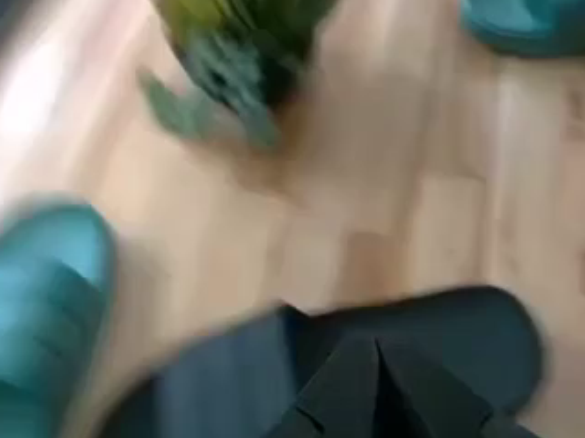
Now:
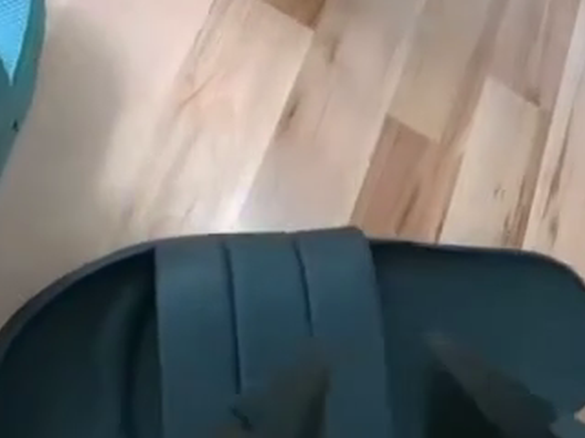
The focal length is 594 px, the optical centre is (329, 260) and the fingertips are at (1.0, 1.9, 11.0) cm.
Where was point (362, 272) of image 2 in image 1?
[272, 340]
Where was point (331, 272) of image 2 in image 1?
[248, 346]
